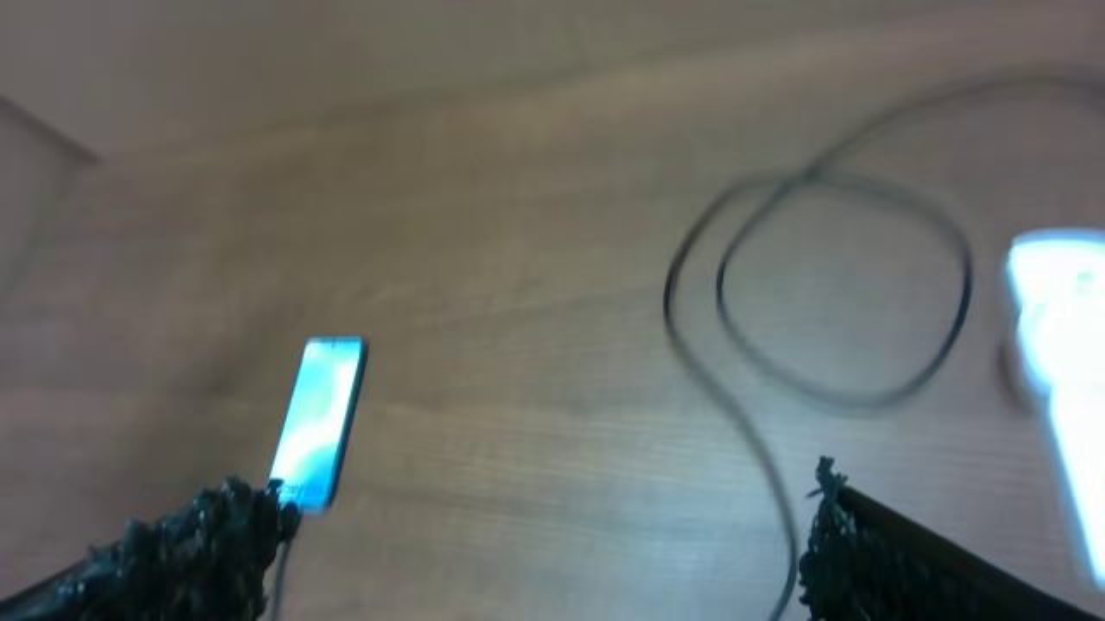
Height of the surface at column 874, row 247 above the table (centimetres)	0.0
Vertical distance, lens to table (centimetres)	43.4
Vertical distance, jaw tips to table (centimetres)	33.9
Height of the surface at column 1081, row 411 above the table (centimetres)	2.6
